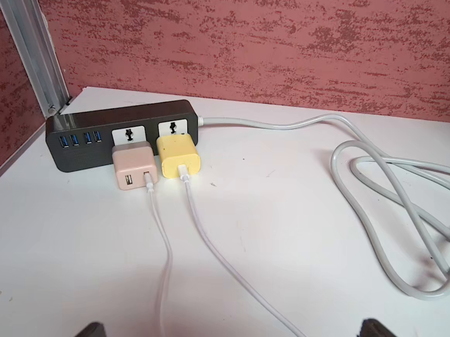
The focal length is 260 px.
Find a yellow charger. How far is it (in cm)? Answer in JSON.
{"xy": [177, 150], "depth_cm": 28.7}
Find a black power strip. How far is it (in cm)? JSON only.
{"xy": [81, 135], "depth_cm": 26.7}
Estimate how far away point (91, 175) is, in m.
0.285
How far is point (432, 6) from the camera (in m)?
0.348
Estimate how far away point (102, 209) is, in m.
0.254
